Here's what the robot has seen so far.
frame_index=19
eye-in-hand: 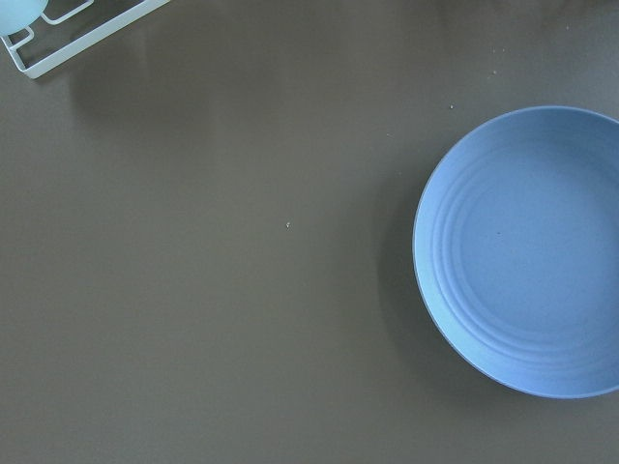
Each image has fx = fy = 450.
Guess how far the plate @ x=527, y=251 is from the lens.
In camera coordinates, the plate @ x=527, y=251 has a depth of 0.367 meters.

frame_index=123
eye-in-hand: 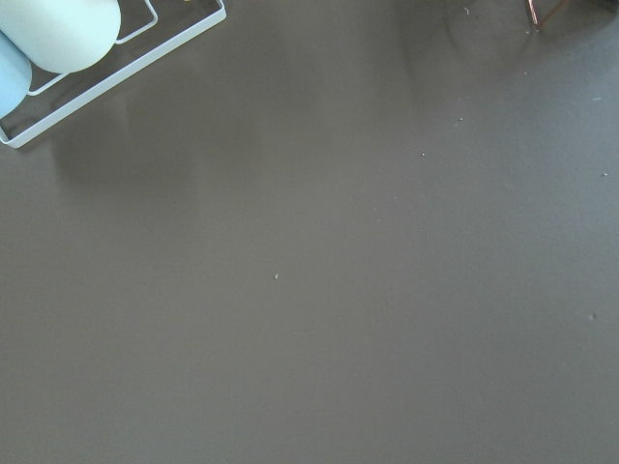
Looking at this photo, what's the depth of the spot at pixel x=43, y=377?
The spot at pixel x=43, y=377 lies at roughly 0.377 meters from the camera.

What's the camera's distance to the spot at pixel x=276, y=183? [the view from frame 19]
The depth at the spot at pixel x=276, y=183 is 0.380 meters.

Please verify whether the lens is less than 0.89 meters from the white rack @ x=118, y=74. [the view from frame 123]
Yes.

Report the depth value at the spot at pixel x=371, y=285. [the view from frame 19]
By my estimate, the spot at pixel x=371, y=285 is 0.371 meters from the camera.

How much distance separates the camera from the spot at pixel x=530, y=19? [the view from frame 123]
Seen from the camera, the spot at pixel x=530, y=19 lies at a depth of 0.426 meters.

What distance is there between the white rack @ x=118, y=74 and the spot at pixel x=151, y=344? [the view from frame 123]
The vector from the white rack @ x=118, y=74 to the spot at pixel x=151, y=344 has a length of 0.241 meters.

